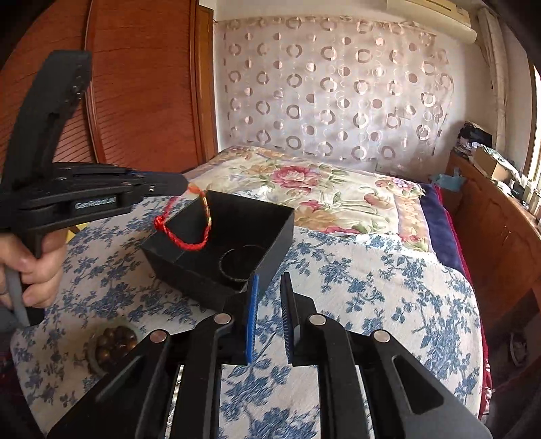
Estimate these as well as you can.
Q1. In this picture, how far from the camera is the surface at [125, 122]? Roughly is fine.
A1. Around 0.72 metres.

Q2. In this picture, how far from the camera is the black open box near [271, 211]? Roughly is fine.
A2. Around 0.25 metres.

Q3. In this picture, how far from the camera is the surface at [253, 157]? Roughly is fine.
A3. Around 1.31 metres.

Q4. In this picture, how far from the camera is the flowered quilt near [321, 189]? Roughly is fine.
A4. Around 1.01 metres.

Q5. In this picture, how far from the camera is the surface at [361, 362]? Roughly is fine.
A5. Around 0.06 metres.

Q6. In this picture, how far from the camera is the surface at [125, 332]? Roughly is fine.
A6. Around 0.15 metres.

